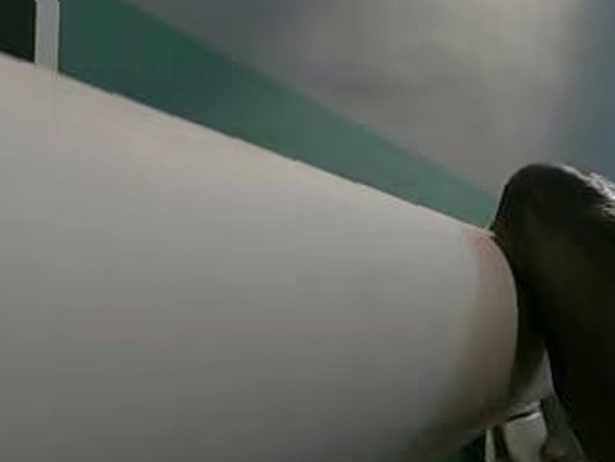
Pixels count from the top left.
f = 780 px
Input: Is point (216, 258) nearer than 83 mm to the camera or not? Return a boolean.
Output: true
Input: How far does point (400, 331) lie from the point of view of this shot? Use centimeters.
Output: approximately 7.1 cm
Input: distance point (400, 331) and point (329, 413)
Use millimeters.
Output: approximately 10 mm
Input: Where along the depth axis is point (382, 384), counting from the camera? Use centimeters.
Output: approximately 7.0 cm
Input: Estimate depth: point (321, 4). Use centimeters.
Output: approximately 81.2 cm
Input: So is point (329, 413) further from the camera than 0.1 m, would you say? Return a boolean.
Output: false
